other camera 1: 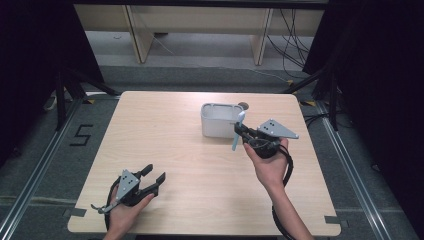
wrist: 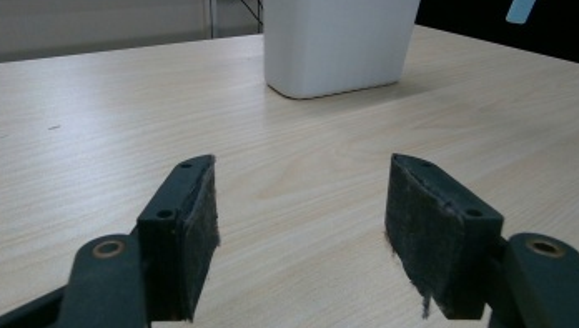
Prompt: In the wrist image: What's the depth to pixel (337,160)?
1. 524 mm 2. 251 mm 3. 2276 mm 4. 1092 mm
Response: 2. 251 mm

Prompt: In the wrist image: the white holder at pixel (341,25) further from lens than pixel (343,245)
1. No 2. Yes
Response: 2. Yes

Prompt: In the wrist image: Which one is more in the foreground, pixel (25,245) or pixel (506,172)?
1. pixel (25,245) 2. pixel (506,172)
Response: 1. pixel (25,245)

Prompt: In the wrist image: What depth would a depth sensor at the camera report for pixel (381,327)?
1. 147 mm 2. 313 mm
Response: 1. 147 mm

